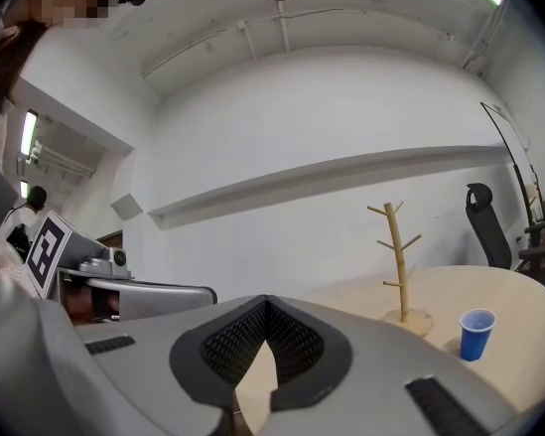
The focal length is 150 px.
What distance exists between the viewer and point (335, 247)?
92.7 cm

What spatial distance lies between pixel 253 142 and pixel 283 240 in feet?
2.386

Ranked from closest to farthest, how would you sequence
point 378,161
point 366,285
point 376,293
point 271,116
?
point 376,293
point 366,285
point 378,161
point 271,116

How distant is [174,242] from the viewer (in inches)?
45.69

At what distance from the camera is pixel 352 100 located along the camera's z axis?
0.928m

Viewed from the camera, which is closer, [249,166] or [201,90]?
[249,166]

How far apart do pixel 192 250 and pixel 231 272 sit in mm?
394

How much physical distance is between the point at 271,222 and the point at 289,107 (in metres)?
0.903

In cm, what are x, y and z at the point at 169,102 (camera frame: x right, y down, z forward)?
(-133.0, -151.3, 141.7)

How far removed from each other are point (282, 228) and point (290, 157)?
0.476 metres

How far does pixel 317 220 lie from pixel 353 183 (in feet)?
1.250

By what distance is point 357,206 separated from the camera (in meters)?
0.945

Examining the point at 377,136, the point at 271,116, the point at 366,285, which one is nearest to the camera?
the point at 366,285

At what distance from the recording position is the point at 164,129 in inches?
50.77

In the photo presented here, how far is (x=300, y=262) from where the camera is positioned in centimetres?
95.2

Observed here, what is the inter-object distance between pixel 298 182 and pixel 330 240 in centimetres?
46.0

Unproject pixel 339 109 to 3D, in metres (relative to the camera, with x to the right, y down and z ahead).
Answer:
(0.504, -0.804, 0.932)

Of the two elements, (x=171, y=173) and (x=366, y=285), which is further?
(x=171, y=173)

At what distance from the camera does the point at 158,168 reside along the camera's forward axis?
1.179 meters

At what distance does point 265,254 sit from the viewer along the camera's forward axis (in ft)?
3.291

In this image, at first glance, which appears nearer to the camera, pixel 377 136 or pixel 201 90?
pixel 377 136

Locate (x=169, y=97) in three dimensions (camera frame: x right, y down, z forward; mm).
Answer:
(-1388, -1649, 1452)

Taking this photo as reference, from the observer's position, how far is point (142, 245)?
1006mm
